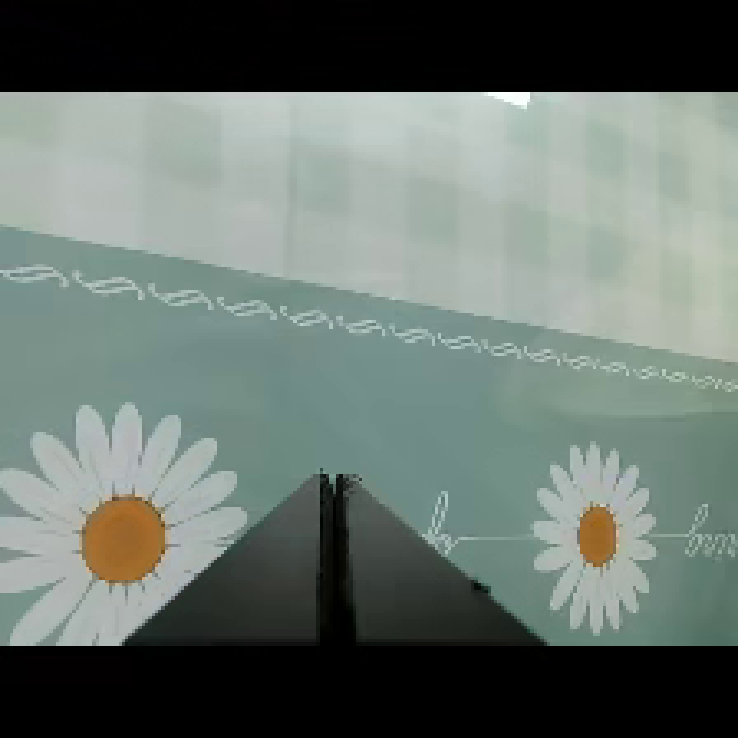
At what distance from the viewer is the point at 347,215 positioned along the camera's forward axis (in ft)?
1.40

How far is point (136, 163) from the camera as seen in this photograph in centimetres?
36.5

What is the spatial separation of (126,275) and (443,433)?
196 mm

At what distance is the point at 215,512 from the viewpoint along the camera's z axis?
0.37 m

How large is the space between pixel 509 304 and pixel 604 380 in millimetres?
96

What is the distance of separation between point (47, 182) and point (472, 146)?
0.26 meters

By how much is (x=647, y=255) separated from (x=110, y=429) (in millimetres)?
406

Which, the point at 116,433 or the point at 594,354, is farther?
the point at 594,354

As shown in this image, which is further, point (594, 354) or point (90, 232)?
point (594, 354)

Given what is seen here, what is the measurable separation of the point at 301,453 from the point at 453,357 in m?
0.12

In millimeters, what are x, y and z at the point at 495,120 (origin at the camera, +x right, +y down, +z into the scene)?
(95, -165, 497)

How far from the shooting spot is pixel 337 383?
16.32 inches

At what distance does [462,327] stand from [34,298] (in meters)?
0.24

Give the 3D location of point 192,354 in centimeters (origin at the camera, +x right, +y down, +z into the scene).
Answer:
(-7.1, -1.3, 37.1)

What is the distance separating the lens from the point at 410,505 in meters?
0.43

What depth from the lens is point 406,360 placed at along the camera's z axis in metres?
0.44

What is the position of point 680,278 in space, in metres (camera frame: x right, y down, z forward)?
(0.250, -0.077, 0.588)

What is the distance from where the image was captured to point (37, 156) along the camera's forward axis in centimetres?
34.0

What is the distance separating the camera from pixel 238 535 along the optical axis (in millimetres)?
375

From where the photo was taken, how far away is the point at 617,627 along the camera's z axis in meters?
0.52

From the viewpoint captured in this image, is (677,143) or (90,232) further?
(677,143)
